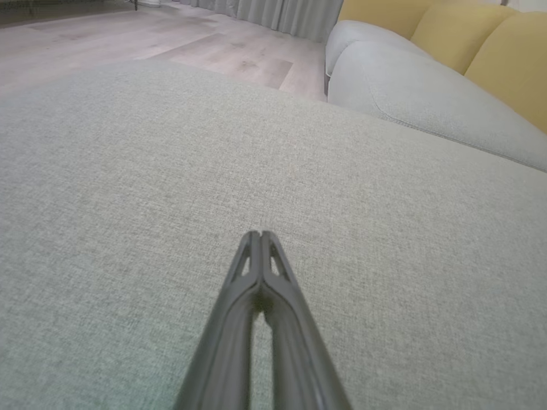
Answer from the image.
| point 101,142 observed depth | 206 mm |
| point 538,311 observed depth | 176 mm |
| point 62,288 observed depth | 124 mm |
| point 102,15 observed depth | 1986 mm |
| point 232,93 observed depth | 345 mm |
